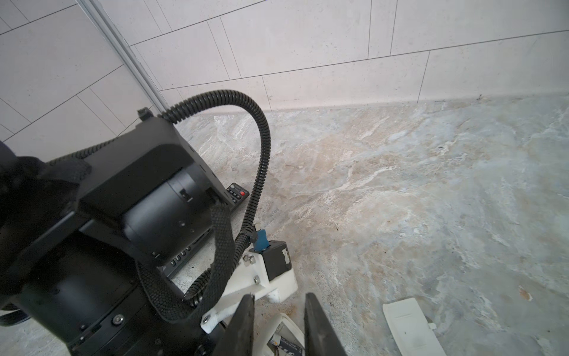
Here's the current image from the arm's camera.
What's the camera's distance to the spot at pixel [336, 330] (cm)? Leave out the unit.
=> 20.7
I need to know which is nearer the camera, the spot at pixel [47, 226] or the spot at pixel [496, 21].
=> spot at pixel [47, 226]
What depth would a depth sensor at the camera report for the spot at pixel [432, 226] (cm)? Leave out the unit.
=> 24.1
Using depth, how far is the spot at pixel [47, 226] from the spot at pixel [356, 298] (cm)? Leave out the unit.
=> 25.2
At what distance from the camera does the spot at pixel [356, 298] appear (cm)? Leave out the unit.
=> 21.9
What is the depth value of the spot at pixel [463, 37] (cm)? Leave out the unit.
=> 32.0
